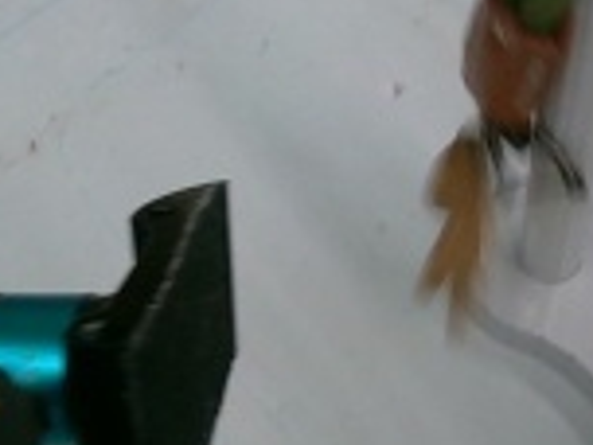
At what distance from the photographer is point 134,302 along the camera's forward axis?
0.264 feet

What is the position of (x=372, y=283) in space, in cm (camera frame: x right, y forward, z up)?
(2.6, 28.7, -2.0)

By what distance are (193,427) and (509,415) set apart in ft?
0.624

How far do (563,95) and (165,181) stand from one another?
173mm

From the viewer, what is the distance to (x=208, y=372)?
0.312ft

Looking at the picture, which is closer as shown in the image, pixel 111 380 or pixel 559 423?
pixel 111 380

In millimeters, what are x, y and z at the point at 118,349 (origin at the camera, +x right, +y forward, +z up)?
(-15, 74, -11)

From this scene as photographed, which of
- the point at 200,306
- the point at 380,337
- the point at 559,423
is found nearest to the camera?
the point at 200,306

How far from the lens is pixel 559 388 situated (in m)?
0.260

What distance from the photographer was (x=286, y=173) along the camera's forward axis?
0.314 m

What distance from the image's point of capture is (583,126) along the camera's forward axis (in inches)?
7.61

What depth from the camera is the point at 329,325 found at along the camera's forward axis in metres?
0.283

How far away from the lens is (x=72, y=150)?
336 mm

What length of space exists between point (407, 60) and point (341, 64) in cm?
2.6

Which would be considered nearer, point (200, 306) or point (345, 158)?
point (200, 306)

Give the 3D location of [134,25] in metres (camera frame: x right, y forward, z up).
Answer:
(-0.067, 0.361, 0.083)

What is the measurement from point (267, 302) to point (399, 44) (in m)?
0.117

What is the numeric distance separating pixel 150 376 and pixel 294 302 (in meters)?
0.213

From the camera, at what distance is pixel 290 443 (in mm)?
267

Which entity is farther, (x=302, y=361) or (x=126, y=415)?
(x=302, y=361)

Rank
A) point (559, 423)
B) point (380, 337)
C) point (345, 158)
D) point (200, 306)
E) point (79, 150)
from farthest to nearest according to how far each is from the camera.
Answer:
point (79, 150)
point (345, 158)
point (380, 337)
point (559, 423)
point (200, 306)

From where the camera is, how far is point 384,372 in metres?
0.272

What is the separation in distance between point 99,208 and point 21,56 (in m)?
0.088
